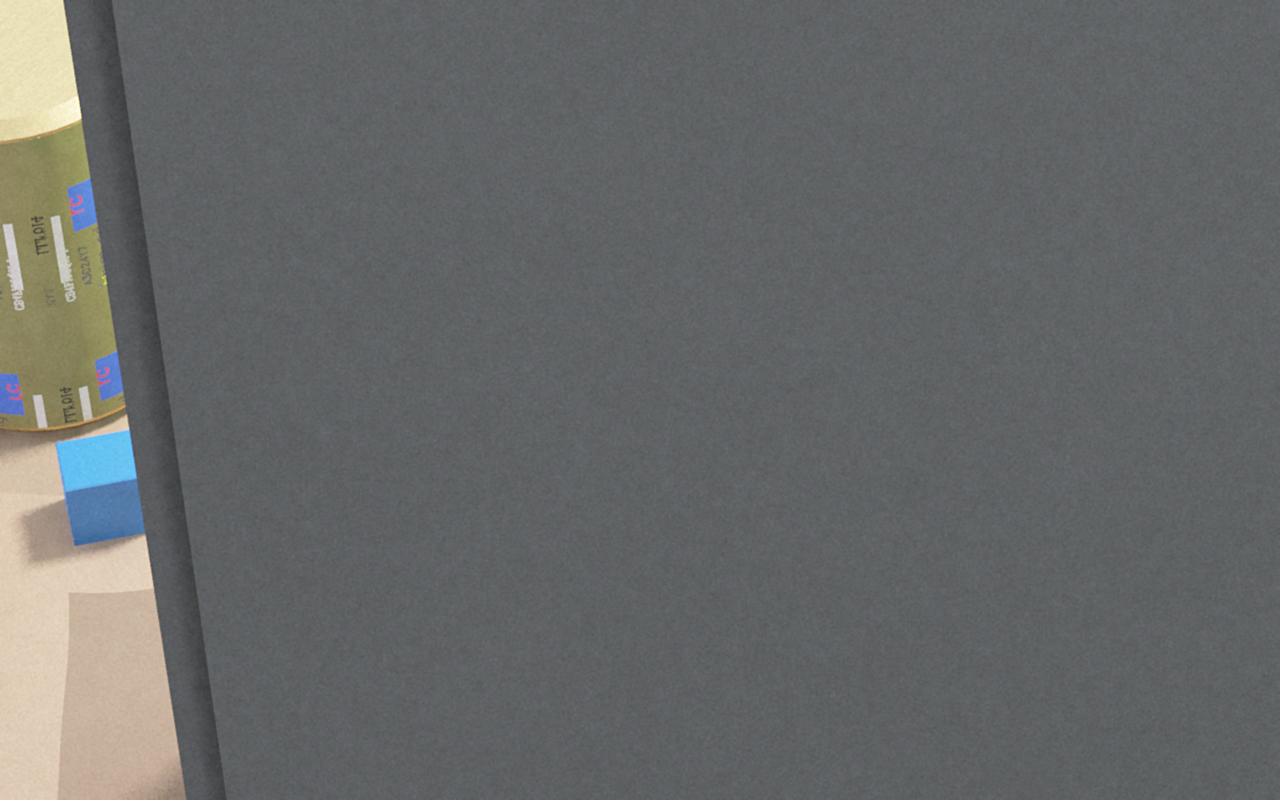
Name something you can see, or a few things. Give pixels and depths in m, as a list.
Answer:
- block (100, 487): 0.988 m

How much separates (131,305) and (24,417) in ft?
2.08

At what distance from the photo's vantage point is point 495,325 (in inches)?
16.19

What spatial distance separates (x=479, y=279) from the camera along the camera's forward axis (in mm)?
407

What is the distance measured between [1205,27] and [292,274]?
105 mm

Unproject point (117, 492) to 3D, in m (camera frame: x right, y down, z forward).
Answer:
(-0.143, 0.025, 0.991)

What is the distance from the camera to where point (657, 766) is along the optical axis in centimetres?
46.3

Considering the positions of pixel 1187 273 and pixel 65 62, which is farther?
pixel 65 62

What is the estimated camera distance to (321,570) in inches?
16.94

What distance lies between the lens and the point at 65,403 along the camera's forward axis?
1026 millimetres

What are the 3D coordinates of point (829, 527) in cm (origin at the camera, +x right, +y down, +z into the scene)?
(2.3, 1.6, 44.1)

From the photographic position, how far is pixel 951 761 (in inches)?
18.61

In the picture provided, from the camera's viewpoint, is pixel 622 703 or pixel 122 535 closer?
pixel 622 703

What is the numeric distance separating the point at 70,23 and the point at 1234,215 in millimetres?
137

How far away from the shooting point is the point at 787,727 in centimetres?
46.3

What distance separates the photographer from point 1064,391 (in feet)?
1.43

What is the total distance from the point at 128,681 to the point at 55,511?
0.07 metres
